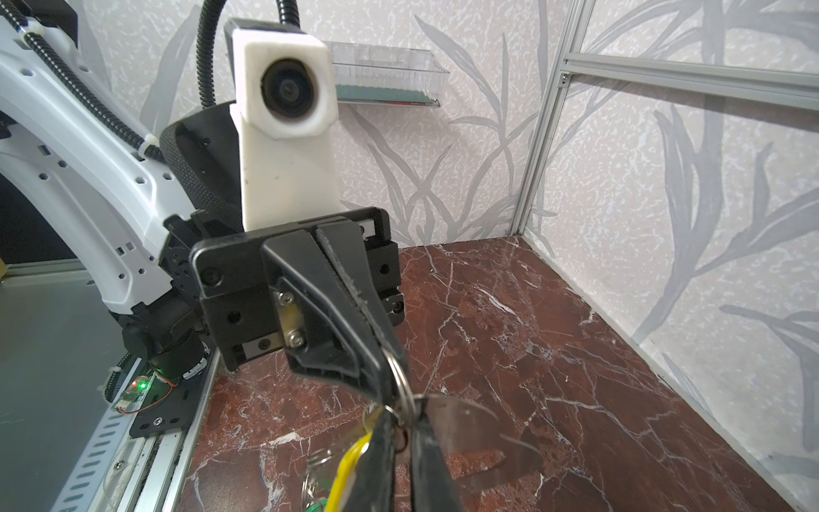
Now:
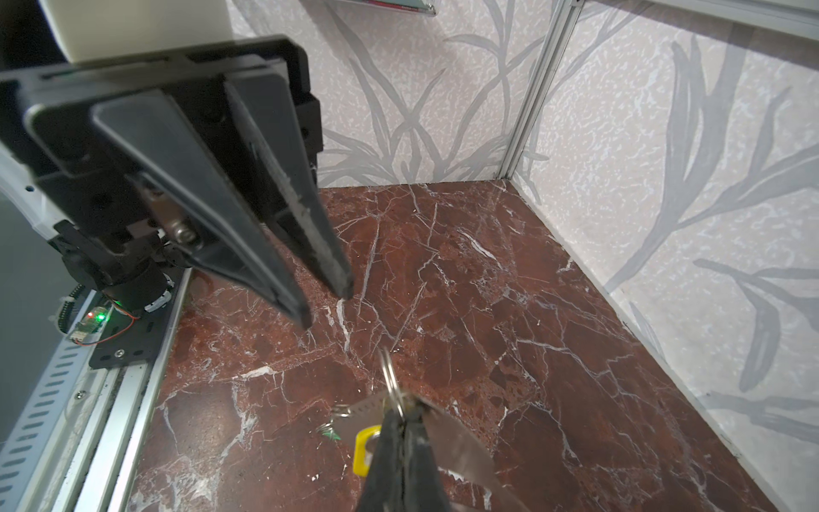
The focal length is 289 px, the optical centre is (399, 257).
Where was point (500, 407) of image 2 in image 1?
[536, 474]
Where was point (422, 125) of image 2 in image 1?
[434, 192]
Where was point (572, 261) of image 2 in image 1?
[594, 313]
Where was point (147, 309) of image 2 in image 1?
[185, 376]
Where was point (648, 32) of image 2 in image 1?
[631, 103]
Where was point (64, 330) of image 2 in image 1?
[110, 400]
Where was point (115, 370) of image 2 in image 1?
[152, 439]
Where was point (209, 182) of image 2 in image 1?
moved
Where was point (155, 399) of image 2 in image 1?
[186, 469]
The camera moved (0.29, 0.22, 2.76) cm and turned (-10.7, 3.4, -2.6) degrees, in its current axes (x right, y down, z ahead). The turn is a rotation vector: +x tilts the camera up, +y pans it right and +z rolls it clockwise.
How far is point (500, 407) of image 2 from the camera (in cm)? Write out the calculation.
In image 1: (536, 474)
Lens distortion: small, but non-square pixels can throw off triangulation
Depth by eye ~ 38.6 cm
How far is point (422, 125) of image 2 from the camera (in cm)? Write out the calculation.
In image 1: (434, 192)
Lens distortion: small
Corrected for the turn = (434, 192) rotated by (10.7, -3.4, 2.6) degrees = (423, 134)
Parallax in y = 134 - 125 = 9 px, too small to triangulate
Depth by eye ~ 68.7 cm
